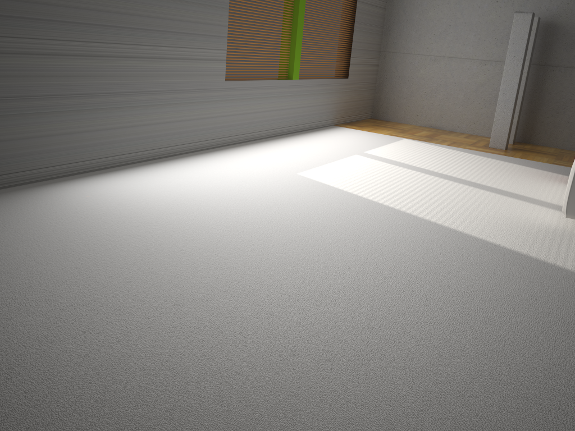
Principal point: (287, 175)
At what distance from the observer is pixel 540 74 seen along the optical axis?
683 cm

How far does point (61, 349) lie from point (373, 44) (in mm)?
6903

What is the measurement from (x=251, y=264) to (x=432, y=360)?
0.99 metres

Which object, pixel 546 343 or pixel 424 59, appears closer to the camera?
pixel 546 343

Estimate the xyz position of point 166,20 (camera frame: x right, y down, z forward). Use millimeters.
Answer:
(-999, -1283, 4099)

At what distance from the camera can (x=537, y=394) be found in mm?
1676

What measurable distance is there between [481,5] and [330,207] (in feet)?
16.8

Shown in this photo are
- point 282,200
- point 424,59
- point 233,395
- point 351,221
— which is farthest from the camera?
point 424,59

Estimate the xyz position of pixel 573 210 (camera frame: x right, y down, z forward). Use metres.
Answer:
(1.93, 0.24, 3.35)

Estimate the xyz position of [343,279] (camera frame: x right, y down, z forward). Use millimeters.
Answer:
(272, 498, 2391)

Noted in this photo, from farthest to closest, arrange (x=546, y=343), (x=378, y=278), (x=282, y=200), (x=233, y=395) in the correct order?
(x=282, y=200), (x=378, y=278), (x=546, y=343), (x=233, y=395)

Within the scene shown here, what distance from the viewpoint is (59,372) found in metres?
1.57

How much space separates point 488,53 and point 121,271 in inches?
255

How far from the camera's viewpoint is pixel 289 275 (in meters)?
2.38

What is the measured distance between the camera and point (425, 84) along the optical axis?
7.70 m

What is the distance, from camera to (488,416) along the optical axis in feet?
5.09

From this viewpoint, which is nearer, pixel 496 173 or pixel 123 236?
pixel 123 236

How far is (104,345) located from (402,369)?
3.43ft

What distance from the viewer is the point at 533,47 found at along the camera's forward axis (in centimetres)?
662

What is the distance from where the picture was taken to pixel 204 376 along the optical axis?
1617 mm

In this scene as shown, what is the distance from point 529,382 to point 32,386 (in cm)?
164

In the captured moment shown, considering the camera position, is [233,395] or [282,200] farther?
[282,200]

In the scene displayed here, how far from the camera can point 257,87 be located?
211 inches
